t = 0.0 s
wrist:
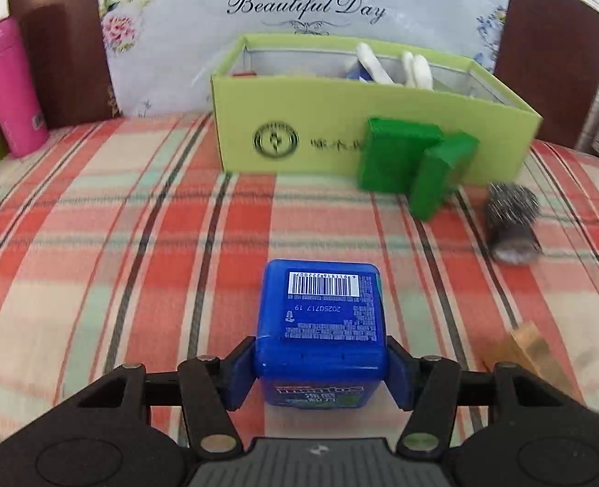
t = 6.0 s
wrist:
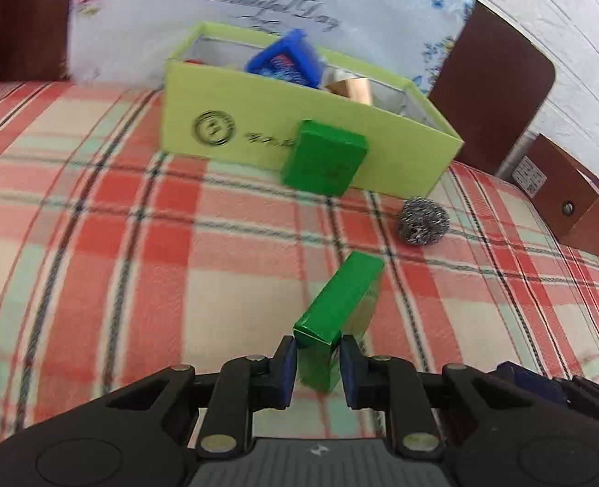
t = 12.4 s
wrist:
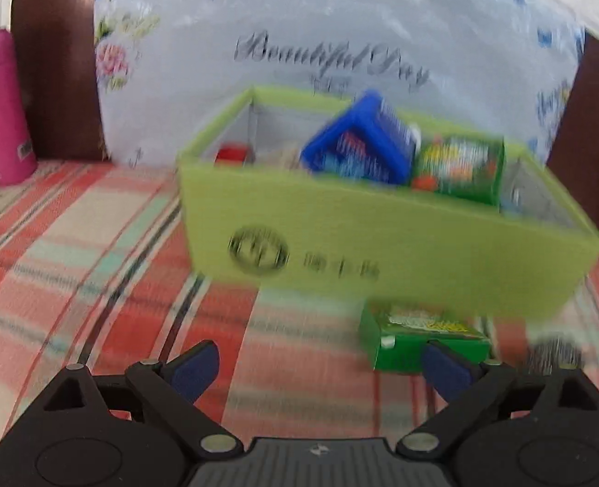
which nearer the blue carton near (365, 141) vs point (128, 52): The blue carton near (365, 141).
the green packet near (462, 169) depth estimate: 7.3 inches.
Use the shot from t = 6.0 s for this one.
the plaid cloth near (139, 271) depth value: 8.0 inches.
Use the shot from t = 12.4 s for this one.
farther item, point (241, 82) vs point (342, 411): Point (241, 82).
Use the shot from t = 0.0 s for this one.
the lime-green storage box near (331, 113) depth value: 9.7 inches.
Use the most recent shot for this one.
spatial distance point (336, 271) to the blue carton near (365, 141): 3.1 inches.
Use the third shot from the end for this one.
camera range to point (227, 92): 9.2 inches.
